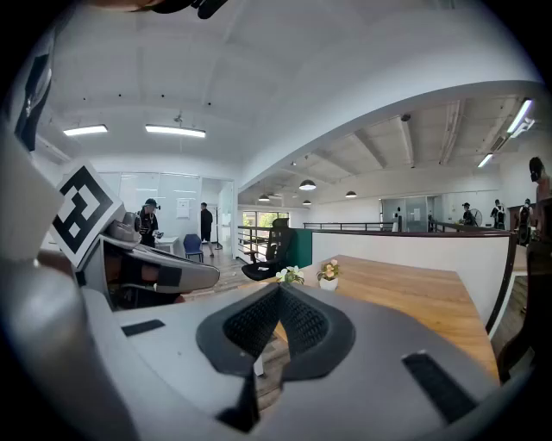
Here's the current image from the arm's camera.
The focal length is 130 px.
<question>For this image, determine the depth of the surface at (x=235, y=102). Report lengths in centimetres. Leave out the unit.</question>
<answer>214.4</answer>
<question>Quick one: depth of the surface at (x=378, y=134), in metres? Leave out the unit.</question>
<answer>2.808</answer>
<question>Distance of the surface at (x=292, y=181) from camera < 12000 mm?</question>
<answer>yep</answer>
